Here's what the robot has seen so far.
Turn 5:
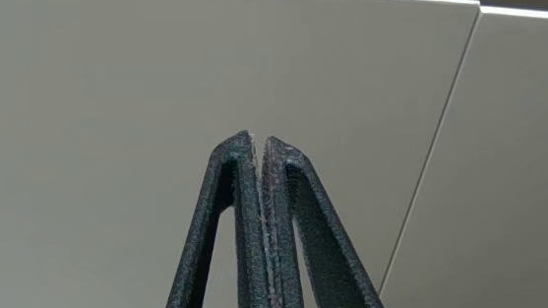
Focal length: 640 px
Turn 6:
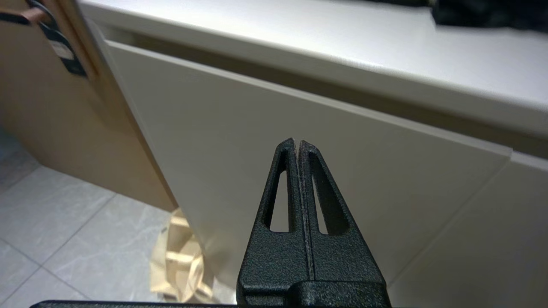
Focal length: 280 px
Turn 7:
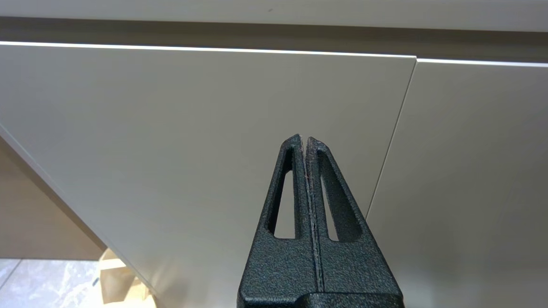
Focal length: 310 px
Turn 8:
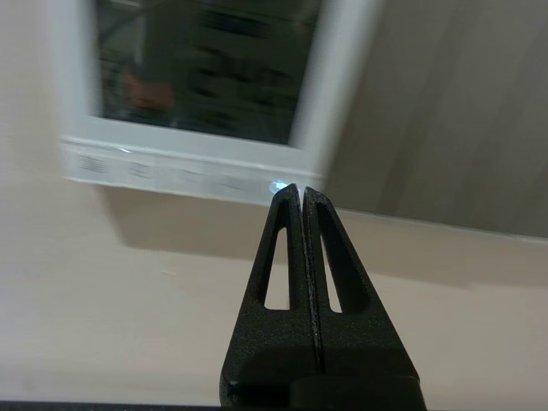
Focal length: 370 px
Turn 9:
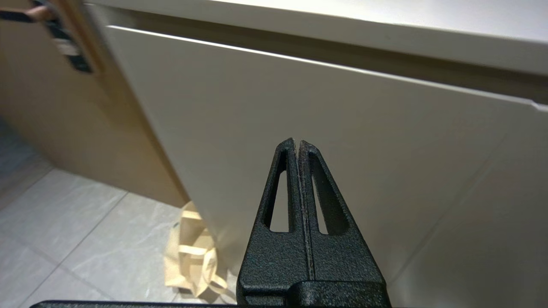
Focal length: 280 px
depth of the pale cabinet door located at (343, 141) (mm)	369
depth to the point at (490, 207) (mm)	335
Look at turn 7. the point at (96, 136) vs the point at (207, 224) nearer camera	point at (96, 136)
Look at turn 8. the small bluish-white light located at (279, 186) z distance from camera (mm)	126
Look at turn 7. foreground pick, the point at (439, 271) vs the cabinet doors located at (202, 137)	cabinet doors located at (202, 137)
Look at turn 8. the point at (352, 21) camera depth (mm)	103
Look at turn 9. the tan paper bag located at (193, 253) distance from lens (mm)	890
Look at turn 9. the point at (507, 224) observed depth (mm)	342
